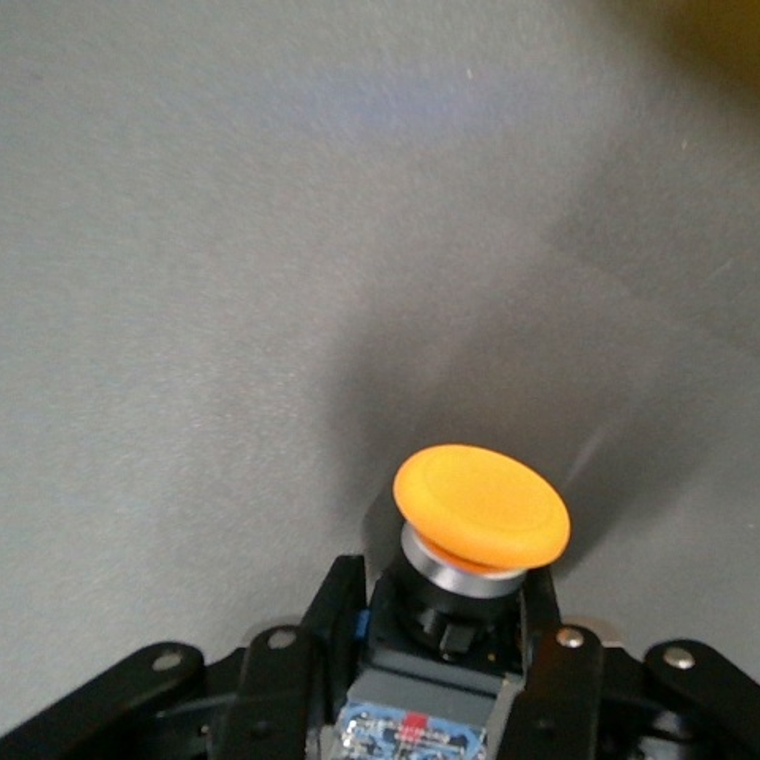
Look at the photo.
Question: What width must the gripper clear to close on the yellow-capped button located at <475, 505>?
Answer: 3.9cm

